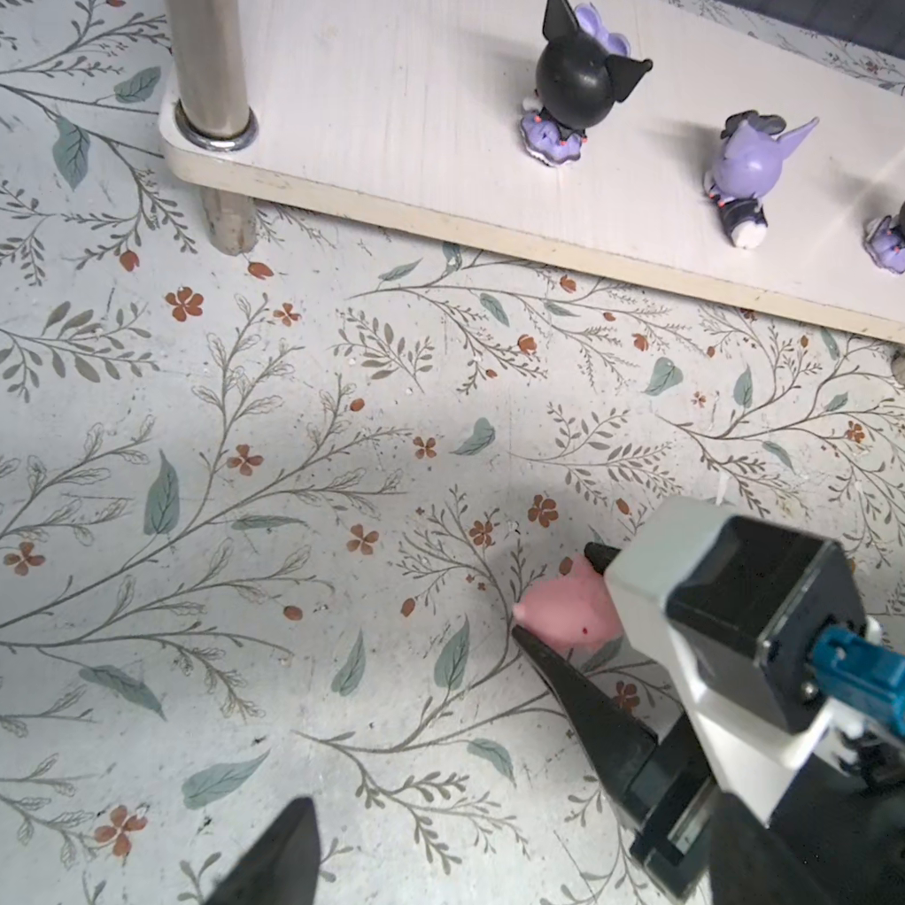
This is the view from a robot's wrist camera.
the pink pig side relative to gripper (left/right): Right
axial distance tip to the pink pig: 133 millimetres
